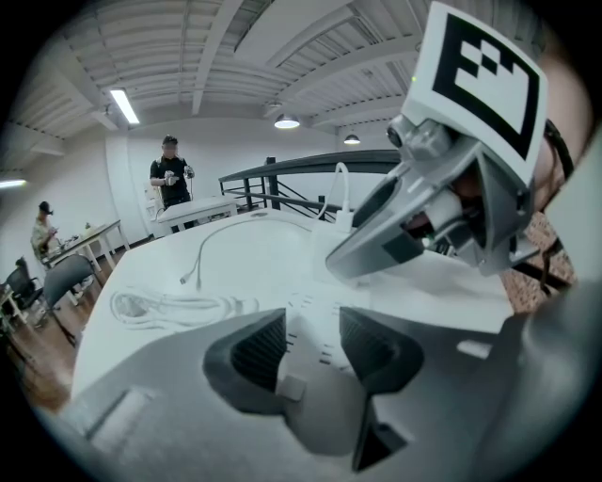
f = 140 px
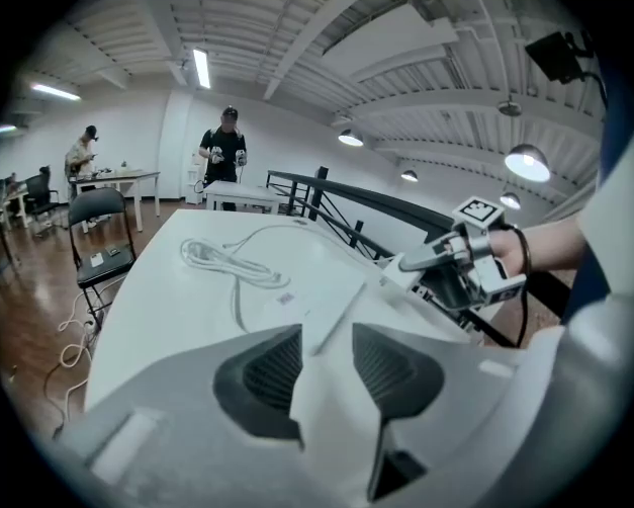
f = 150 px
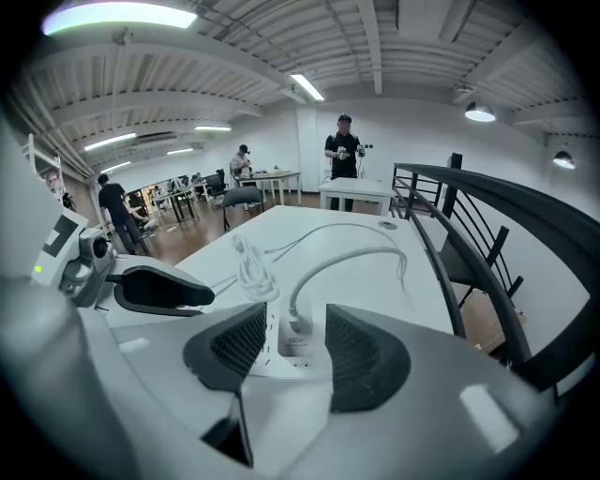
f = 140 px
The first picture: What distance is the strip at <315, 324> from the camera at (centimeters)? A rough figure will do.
About 12 centimetres.
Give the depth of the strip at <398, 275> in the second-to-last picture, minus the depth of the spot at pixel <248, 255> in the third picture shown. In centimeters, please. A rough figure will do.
-10 centimetres.
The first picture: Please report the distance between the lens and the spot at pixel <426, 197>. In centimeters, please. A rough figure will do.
About 6 centimetres.
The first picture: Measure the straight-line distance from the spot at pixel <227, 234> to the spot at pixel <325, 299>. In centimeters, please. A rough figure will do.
About 33 centimetres.
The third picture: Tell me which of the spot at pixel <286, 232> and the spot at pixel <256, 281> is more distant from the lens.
The spot at pixel <286, 232>.
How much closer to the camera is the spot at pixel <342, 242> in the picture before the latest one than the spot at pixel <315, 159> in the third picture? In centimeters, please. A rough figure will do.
287 centimetres.
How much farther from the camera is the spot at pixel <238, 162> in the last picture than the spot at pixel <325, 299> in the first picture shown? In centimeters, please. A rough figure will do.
268 centimetres.
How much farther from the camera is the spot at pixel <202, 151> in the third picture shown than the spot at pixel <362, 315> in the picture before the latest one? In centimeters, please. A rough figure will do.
458 centimetres.
